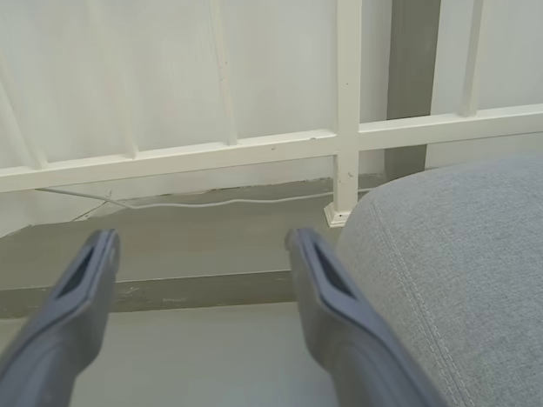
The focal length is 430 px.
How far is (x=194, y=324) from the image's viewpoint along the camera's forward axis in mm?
737

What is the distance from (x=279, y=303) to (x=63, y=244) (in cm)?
47.8

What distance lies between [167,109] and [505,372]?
83.2cm

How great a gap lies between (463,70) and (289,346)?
0.645m

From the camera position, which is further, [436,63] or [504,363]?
[436,63]

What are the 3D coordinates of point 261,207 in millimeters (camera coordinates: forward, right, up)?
(930, -23, -9)

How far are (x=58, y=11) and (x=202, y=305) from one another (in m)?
0.673

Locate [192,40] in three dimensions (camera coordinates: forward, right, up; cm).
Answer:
(87.1, -16.3, 34.0)

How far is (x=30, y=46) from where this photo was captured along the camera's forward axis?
83.6cm

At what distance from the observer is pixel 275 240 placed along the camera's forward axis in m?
0.822

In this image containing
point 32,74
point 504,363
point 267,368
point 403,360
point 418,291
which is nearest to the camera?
point 403,360

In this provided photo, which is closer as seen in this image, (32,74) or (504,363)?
(504,363)

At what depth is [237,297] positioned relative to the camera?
764 mm

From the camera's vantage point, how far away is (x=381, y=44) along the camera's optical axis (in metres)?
0.964

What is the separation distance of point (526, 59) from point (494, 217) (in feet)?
1.849

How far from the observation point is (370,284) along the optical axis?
0.386m

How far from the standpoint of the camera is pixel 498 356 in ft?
0.885

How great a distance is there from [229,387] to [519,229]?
448mm

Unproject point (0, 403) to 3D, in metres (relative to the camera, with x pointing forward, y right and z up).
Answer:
(0.057, -0.040, -0.030)

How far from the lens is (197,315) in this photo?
0.755 meters

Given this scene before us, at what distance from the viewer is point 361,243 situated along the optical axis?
0.431 m

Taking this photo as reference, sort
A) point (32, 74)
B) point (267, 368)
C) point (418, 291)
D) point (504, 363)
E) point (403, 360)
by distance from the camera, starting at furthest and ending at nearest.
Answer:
point (32, 74)
point (267, 368)
point (418, 291)
point (504, 363)
point (403, 360)

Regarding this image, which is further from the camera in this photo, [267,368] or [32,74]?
[32,74]
